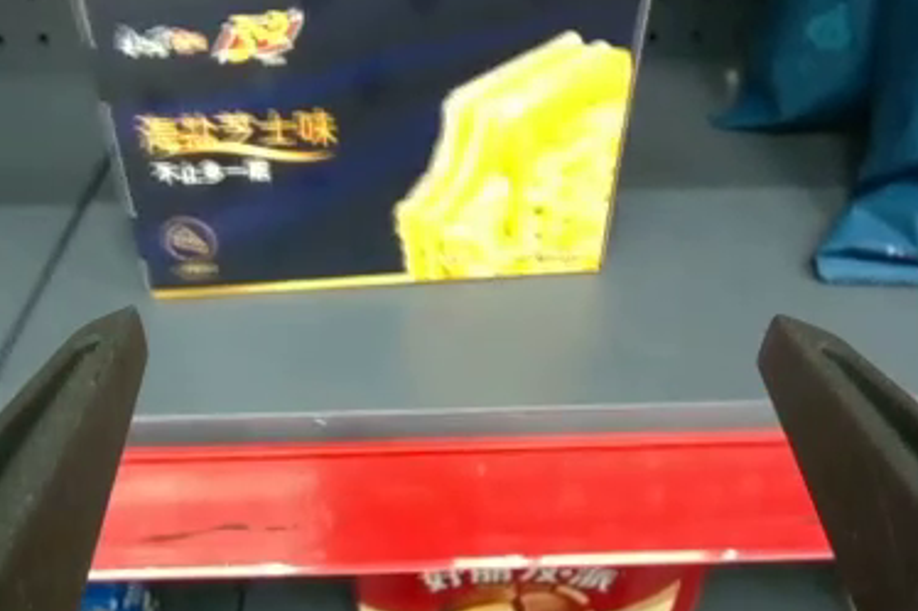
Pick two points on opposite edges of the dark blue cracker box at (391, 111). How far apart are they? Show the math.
True size ≈ 15.7 cm
Endpoints: (106, 127), (628, 99)
Size in the image = √((628 − 106)² + (127 − 99)²) = 523 px
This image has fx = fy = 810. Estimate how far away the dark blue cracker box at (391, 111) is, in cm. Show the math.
Distance from the camera = focal length × true size ÷ size in the image = 810 × 15.7 ÷ 523 = 24.3 cm
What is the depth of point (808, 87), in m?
0.350
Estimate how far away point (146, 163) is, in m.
0.244
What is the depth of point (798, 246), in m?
0.295
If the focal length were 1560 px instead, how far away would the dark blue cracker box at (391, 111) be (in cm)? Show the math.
Distance from the camera = focal length × true size ÷ size in the image = 1560 × 15.7 ÷ 523 = 46.8 cm
